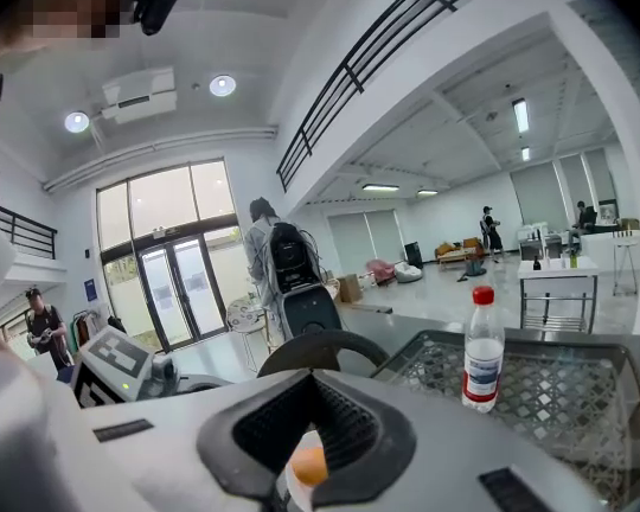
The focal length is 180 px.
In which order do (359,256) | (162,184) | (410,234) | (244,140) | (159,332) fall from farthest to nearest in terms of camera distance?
1. (410,234)
2. (359,256)
3. (244,140)
4. (162,184)
5. (159,332)

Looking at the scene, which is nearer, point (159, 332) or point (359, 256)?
point (159, 332)

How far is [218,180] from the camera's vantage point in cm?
400.5

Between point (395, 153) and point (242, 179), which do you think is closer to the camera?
point (395, 153)

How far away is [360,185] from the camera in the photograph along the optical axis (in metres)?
4.302

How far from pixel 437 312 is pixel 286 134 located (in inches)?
190.51

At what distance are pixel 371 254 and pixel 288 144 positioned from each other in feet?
13.330

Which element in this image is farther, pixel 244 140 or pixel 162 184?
pixel 244 140

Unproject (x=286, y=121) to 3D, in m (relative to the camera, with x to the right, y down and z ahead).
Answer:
(-0.764, -3.200, 3.766)

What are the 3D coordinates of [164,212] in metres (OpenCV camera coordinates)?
(-3.541, -1.099, 3.321)

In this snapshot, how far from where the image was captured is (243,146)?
421.2cm

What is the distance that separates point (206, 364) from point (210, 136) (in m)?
4.869

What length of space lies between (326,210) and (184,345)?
5066mm

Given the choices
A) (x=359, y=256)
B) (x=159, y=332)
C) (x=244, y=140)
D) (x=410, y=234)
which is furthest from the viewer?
(x=410, y=234)

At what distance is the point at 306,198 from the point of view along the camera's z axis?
3803 millimetres

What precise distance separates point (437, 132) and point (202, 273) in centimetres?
533.7

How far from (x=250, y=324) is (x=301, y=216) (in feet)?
10.889

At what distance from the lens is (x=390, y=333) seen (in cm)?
191.5

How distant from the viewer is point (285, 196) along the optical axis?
4.336 m

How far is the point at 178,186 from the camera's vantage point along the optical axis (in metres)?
3.541

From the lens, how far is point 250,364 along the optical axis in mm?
2058

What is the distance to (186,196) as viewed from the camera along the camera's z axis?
3.611 m

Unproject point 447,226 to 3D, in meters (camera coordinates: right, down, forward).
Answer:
(4.478, -1.122, 5.639)
